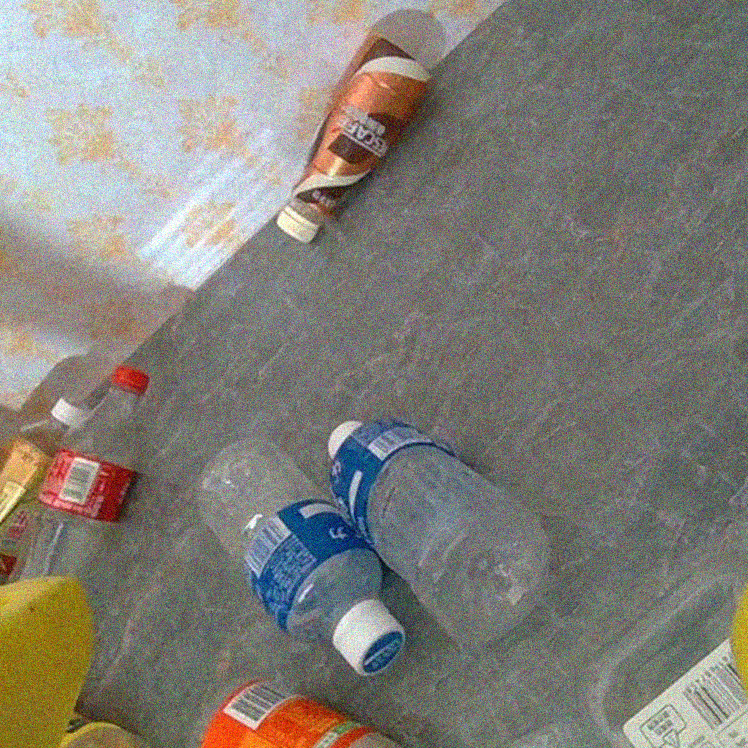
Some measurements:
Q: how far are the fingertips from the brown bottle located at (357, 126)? 44.9 cm
